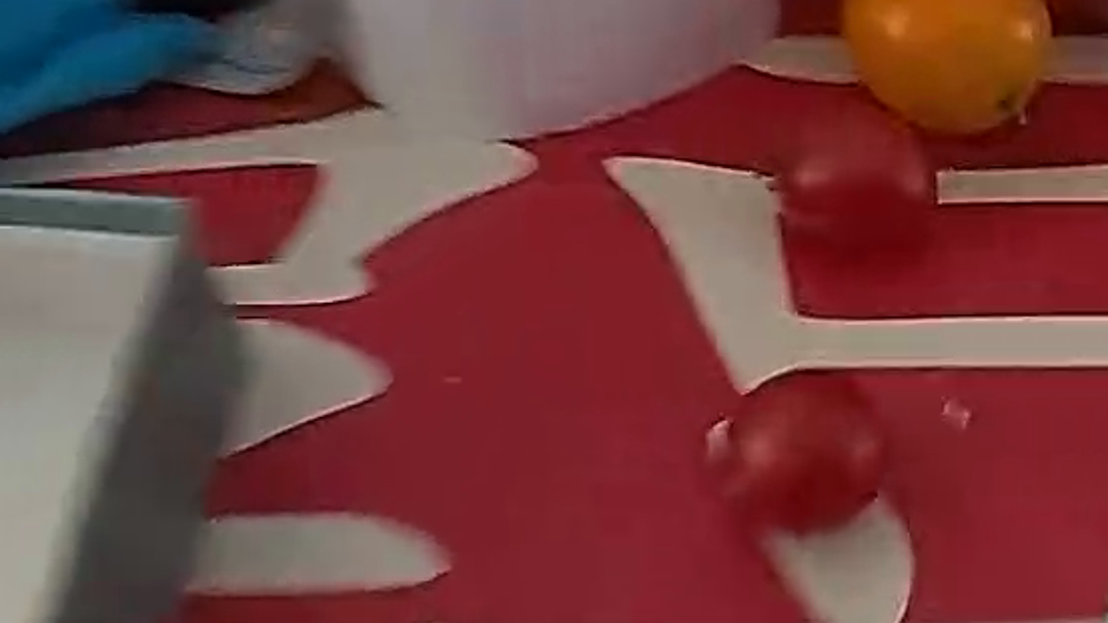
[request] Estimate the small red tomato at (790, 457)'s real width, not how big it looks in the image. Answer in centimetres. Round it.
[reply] My estimate is 2 cm.
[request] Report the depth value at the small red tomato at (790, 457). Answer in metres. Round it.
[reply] I'd estimate 0.16 m.
